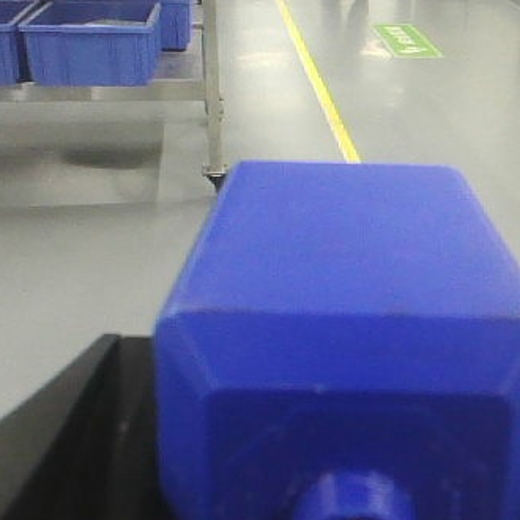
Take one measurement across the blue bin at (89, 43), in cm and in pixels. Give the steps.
True size ≈ 36.9 cm
Opposite edges: (26, 43), (159, 43)
Size in pixels = 159 - 26 = 133 px
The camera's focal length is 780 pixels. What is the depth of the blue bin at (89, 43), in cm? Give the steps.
Distance from the camera = focal length × true size / size in pixels = 780 × 36.9 / 133 = 216.4 cm
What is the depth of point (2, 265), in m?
2.037
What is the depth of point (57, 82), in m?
2.242
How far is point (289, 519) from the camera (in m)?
0.083
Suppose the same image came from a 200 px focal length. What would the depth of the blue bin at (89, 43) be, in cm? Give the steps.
Distance from the camera = focal length × true size / size in pixels = 200 × 36.9 / 133 = 55.5 cm
